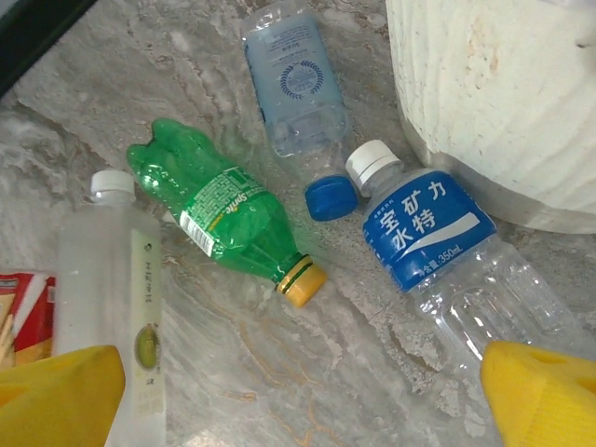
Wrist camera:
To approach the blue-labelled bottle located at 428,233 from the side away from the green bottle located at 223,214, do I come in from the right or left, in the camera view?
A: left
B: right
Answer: B: right
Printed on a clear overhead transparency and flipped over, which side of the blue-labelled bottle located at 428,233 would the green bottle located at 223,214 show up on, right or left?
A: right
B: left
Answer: A: right
